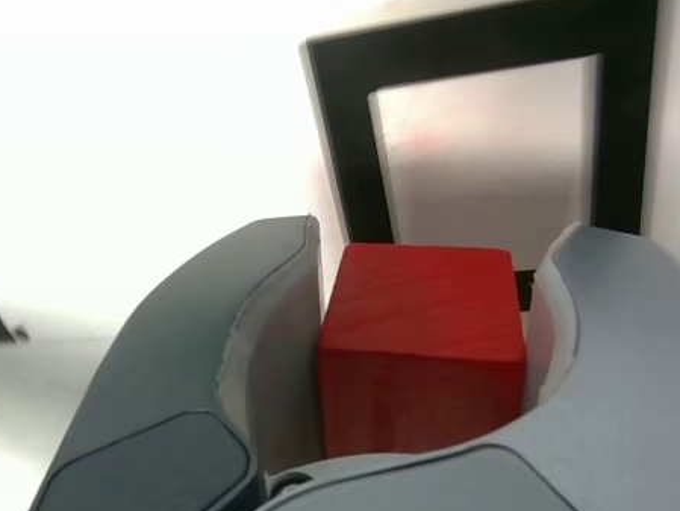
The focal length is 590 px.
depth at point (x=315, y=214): 20.9 centimetres
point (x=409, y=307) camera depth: 12.2 centimetres
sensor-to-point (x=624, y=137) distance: 17.9 centimetres
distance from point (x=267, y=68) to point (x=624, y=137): 10.9 centimetres
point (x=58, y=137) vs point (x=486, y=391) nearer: point (x=486, y=391)
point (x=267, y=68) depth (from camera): 18.4 centimetres
